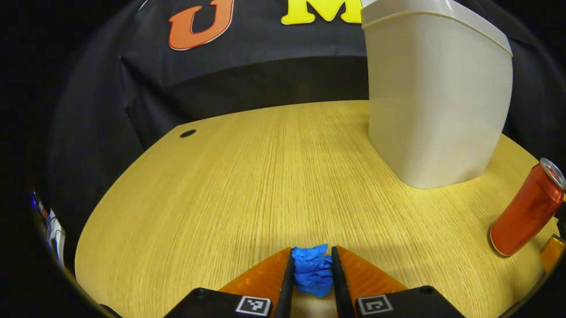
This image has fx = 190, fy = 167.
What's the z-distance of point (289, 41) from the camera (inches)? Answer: 18.8 in
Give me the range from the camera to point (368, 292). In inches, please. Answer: 2.5 in
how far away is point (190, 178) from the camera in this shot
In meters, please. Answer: 0.281 m
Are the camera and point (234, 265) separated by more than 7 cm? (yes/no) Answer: yes
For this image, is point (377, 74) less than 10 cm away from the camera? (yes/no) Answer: no
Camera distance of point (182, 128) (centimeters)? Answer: 58.7 cm
